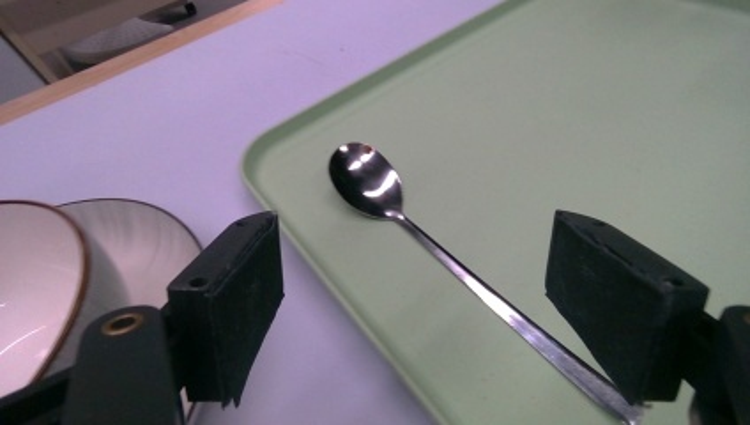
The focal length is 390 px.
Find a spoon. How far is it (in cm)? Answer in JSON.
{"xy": [365, 179], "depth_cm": 21.6}
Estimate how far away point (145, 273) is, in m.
0.20
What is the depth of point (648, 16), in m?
0.31
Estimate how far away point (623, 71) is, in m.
0.27
